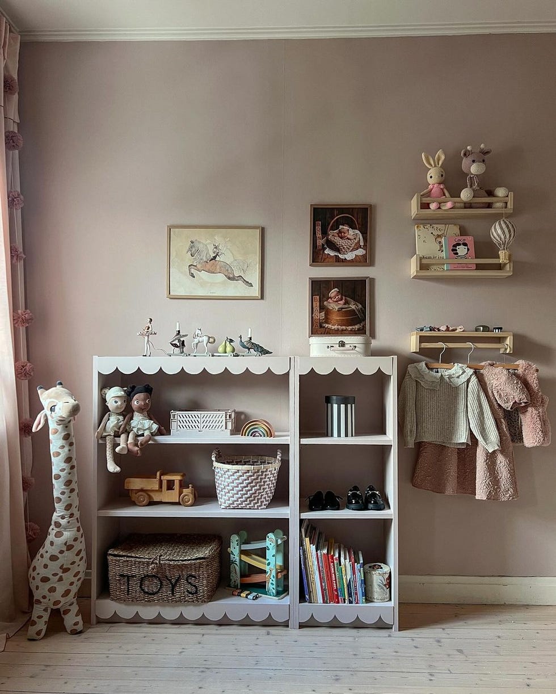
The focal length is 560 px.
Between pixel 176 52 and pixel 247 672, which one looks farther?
pixel 176 52

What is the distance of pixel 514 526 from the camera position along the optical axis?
256 centimetres

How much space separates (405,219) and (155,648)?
2.09m

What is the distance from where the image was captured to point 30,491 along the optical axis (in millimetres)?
2617

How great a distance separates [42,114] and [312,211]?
135 cm

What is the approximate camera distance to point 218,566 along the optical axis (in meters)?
2.41

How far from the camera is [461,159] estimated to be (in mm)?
2578

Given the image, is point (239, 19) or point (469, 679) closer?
point (469, 679)

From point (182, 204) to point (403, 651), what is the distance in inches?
82.8

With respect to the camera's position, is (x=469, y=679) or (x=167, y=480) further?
(x=167, y=480)

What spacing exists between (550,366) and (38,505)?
2465mm

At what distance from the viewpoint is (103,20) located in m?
2.53

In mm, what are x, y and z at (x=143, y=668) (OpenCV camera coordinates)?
(-480, 1152, 1995)

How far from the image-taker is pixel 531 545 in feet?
8.39

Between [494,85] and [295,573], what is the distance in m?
2.35

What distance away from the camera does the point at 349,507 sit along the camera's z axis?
7.68 feet

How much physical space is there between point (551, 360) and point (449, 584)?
1.13 meters

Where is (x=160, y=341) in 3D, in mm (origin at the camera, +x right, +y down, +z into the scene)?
(-548, -24, 2607)

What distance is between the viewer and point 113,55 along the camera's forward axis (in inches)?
104

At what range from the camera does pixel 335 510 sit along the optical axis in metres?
2.34

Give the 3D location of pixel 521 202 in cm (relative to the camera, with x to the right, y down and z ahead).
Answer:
(112, -66, 256)
